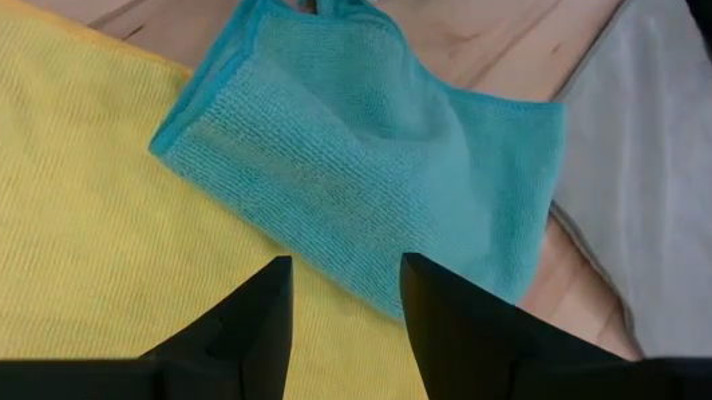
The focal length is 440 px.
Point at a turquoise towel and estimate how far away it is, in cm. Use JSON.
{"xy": [376, 162], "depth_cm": 19.7}
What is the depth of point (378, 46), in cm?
21.9
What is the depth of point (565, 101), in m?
0.325
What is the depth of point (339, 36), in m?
0.222
